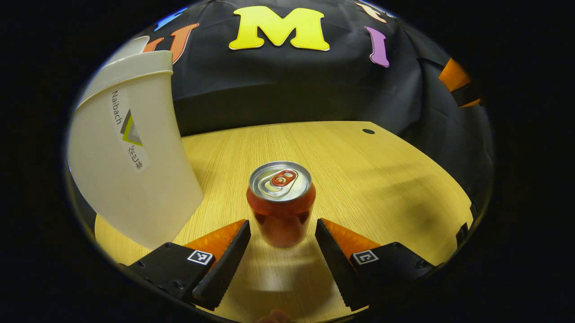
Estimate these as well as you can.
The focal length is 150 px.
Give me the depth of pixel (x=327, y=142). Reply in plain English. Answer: The distance between the lens and pixel (x=327, y=142) is 39.7 centimetres.
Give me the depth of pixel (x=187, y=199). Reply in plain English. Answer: The distance between the lens and pixel (x=187, y=199) is 17.9 centimetres.
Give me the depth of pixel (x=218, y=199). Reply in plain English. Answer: The distance between the lens and pixel (x=218, y=199) is 22.4 centimetres.
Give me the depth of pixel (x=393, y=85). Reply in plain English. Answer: The distance between the lens and pixel (x=393, y=85) is 42.6 centimetres.
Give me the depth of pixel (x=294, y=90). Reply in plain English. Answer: The distance between the lens and pixel (x=294, y=90) is 42.3 centimetres.
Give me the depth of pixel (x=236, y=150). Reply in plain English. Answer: The distance between the lens and pixel (x=236, y=150) is 36.7 centimetres.
